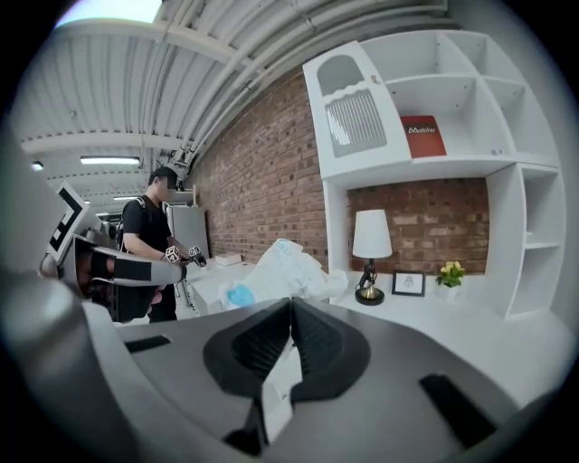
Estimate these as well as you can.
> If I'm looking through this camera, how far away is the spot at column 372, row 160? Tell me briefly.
36.7 centimetres, roughly.
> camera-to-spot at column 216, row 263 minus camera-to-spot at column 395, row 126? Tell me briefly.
by 112.8 centimetres
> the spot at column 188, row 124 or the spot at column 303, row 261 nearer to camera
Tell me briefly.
The spot at column 303, row 261 is nearer.
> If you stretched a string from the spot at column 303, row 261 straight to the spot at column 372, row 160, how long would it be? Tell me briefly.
That's roughly 41.9 centimetres.
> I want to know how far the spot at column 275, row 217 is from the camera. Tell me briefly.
I'd estimate 110.4 centimetres.
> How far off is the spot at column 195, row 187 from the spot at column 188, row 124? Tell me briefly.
I get 124.9 centimetres.
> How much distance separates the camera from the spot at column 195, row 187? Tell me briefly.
I'd estimate 247.0 centimetres.
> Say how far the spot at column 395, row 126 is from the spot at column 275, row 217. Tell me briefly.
Close to 94.8 centimetres.
